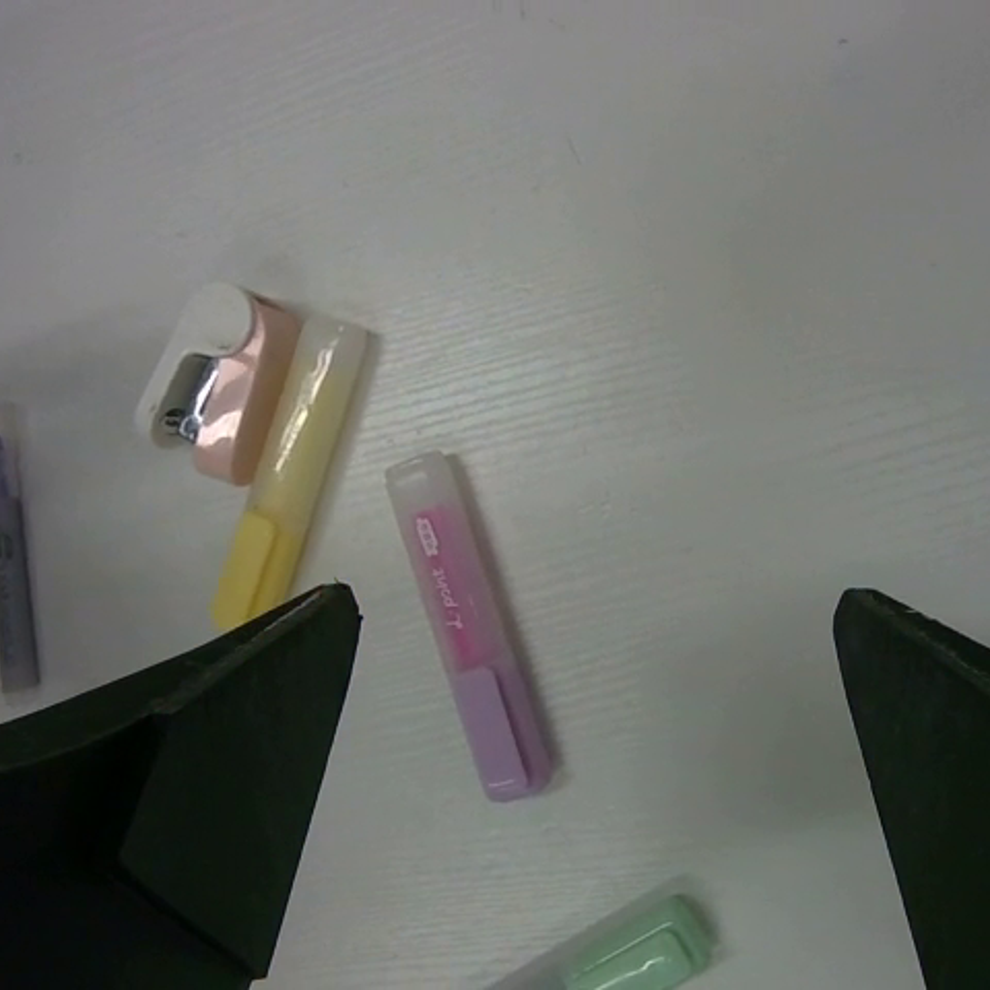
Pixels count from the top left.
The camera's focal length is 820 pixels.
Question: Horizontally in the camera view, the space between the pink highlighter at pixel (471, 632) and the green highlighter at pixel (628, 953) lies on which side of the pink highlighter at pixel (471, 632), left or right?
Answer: right

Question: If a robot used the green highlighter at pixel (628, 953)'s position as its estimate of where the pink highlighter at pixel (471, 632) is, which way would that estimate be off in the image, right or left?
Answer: right

